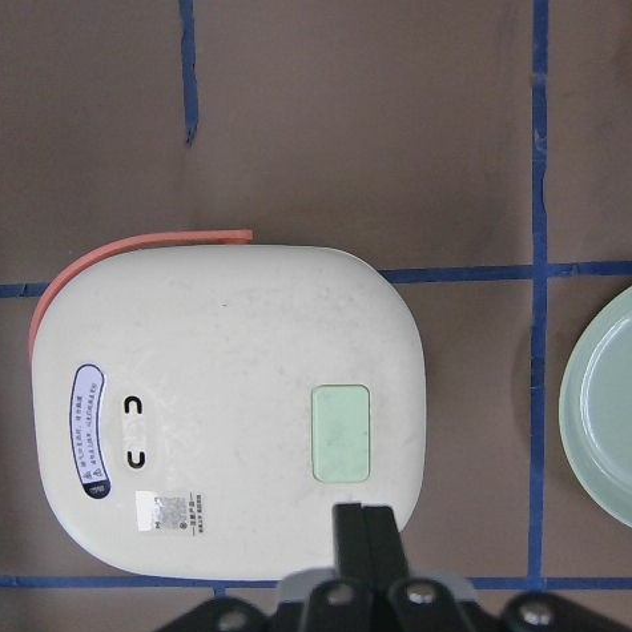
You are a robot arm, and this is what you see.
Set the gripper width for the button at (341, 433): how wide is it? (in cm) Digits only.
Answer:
2.6
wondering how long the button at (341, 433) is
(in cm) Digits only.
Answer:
4.4
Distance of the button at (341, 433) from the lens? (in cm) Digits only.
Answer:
27.0
